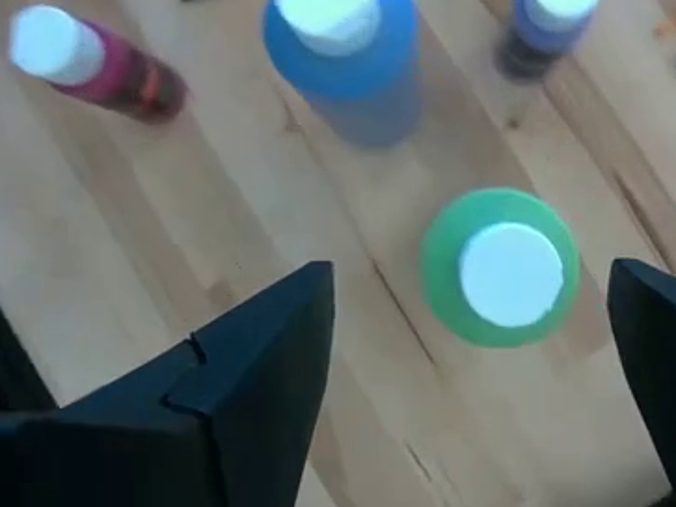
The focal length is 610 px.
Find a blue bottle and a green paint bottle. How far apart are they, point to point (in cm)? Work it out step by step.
Blue bottle: pixel (339, 17), depth ≈ 16.4 cm
Green paint bottle: pixel (500, 263), depth ≈ 16.0 cm
Difference across the image ≈ 7.9 cm
Depth difference = 16.4 − 16.0 = 0.4 cm
Distance = √(difference across the image² + depth difference²) = √(7.9² + 0.4²) = 7.9 cm
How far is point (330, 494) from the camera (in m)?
0.313
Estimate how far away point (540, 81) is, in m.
0.319
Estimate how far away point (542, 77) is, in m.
0.316
